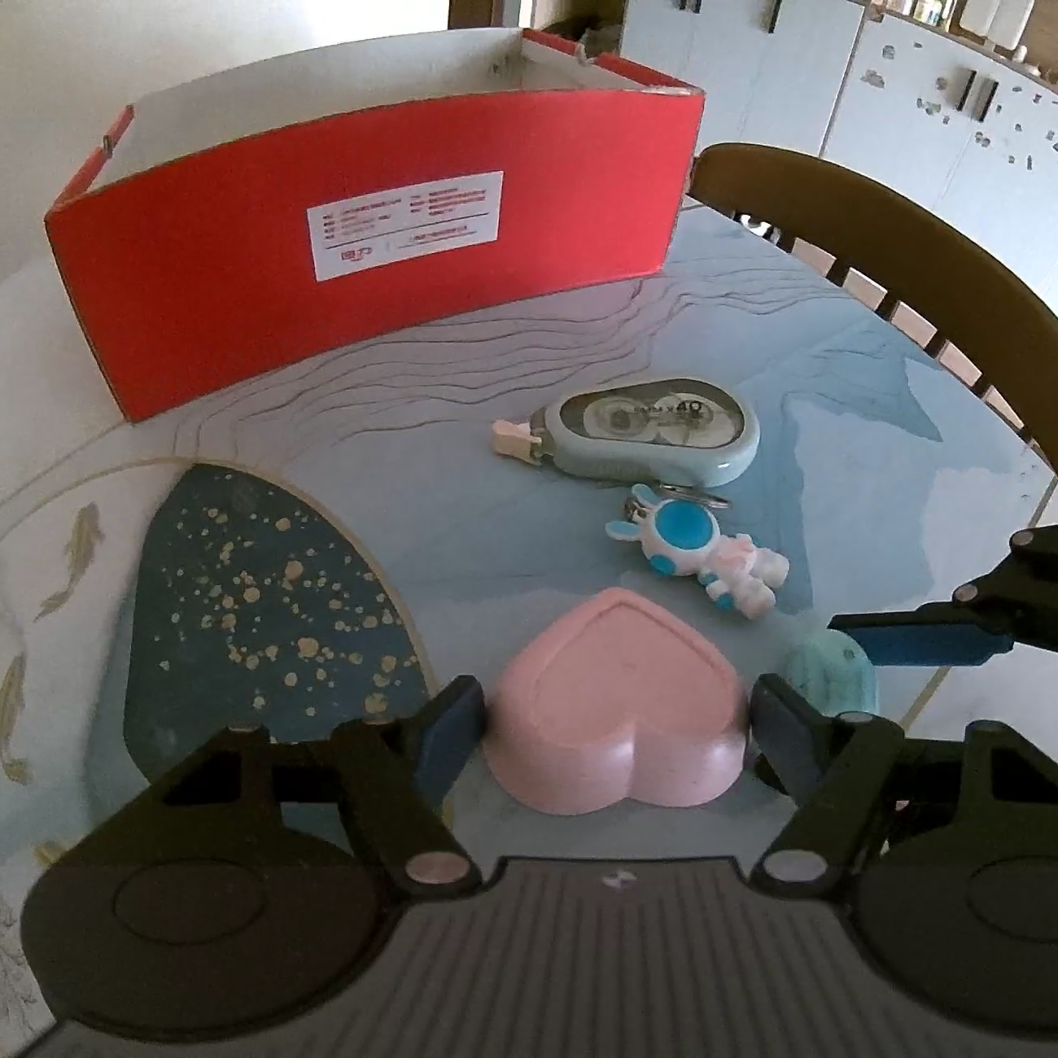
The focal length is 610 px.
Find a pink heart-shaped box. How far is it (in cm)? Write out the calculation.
Position in the image: (616, 692)
Edges: (491, 708), (742, 690)
Apparent size = √((742 − 491)² + (708 − 690)²) = 252 px
True size ≈ 6.4 cm
Distance = focal length × true size ÷ apparent size = 610 × 6.4 ÷ 252 = 15.5 cm
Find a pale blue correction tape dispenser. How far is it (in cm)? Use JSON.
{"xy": [657, 428], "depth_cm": 22.0}
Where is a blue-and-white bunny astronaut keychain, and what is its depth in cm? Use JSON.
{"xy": [697, 554], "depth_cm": 18.7}
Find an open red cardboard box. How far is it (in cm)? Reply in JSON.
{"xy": [380, 245], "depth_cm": 21.1}
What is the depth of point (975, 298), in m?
0.38
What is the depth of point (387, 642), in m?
0.17
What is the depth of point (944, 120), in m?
1.23
